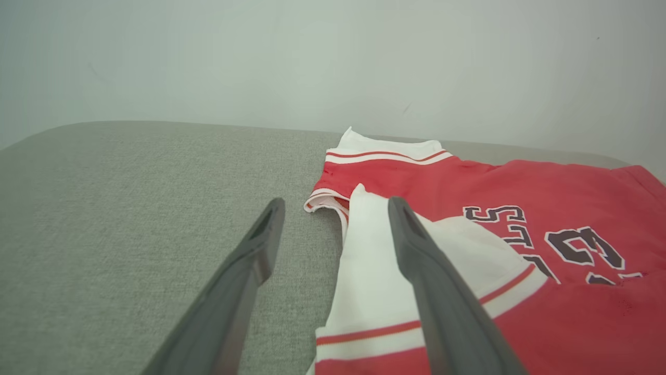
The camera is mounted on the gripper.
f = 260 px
Tell me how far into the scene the point at 513,317 sits, measured from the camera. Reply in plain English. -> That's 15.8 cm.
From where this photo was taken, how far away is the point at 127,292? Reply in plain English. -> Close to 14.7 cm.
What's the z-distance of the point at 109,130 from the camera? Reply in plain English. -> Maybe 31.2 cm.
What's nearer the camera in this picture, the point at 444,210 or the point at 104,127? Reply in plain English. -> The point at 444,210 is nearer the lens.
From this vantage point, how far off is the point at 84,205? Reply in plain English. -> The depth is 19.5 cm.
